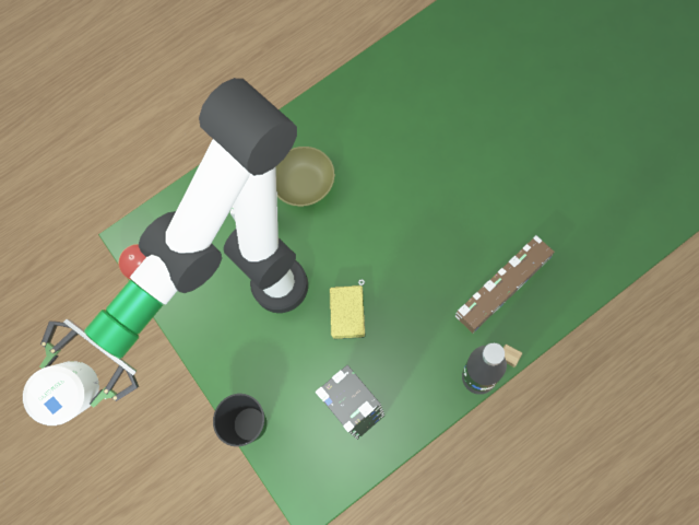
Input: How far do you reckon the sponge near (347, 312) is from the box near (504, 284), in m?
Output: 0.3 metres
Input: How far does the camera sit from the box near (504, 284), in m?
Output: 1.2 metres
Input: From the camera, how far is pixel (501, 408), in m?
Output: 2.1 metres
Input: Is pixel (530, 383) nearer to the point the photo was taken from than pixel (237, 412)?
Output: Nope
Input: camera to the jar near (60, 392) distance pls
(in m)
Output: 0.9 metres
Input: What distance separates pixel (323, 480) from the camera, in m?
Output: 1.2 metres
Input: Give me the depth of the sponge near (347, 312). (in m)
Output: 1.2 metres
